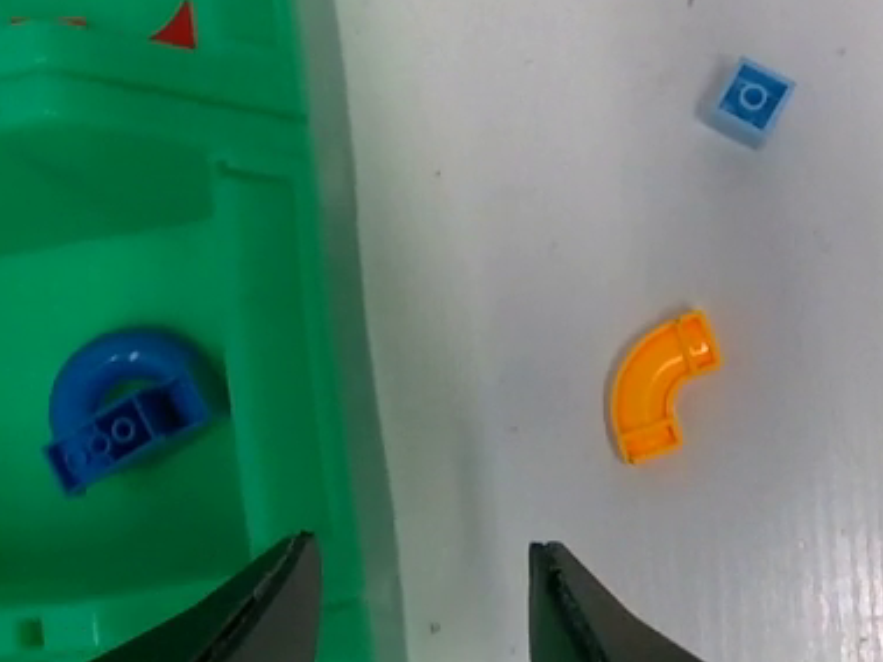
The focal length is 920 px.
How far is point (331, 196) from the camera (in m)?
0.261
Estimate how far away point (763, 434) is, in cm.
24.1
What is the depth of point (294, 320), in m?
0.224
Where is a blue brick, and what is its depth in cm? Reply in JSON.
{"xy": [746, 113], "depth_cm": 23.6}
